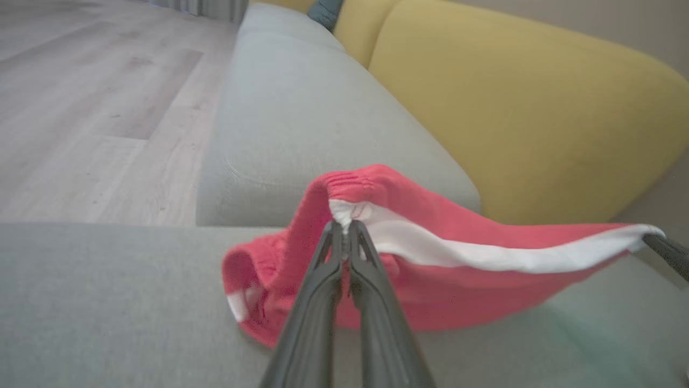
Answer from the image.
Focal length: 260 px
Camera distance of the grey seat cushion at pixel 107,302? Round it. ~18 centimetres
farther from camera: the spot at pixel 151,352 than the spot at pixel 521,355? no
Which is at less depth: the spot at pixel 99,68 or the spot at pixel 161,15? the spot at pixel 99,68
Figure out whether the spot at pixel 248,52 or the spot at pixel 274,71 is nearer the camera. the spot at pixel 274,71
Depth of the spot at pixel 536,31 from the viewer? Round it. ~57 centimetres
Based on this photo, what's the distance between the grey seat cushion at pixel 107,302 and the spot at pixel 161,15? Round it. ~315 centimetres
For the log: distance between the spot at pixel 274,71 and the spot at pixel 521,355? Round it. ~78 centimetres
